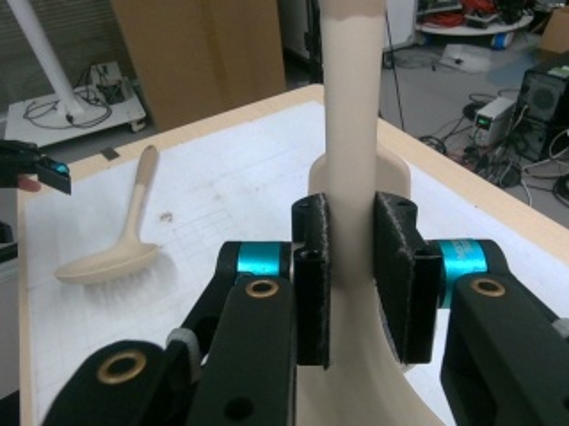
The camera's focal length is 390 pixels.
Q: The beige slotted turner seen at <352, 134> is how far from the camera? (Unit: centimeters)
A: 9.1
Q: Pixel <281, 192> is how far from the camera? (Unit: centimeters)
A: 53.8
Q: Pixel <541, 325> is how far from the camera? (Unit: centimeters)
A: 5.8
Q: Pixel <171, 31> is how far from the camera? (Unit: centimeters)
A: 178.4
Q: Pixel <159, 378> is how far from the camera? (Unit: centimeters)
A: 5.4
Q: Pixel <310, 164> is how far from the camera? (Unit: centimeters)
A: 58.2
